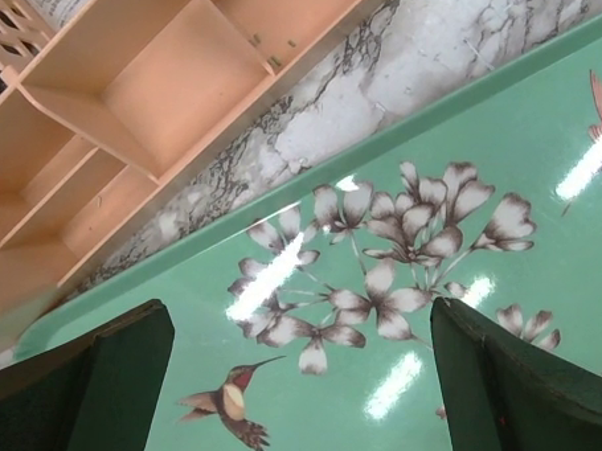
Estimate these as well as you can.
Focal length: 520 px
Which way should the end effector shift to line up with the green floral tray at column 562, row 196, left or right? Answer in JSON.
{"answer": "right"}

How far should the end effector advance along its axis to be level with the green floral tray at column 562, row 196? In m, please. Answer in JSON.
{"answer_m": 0.118}

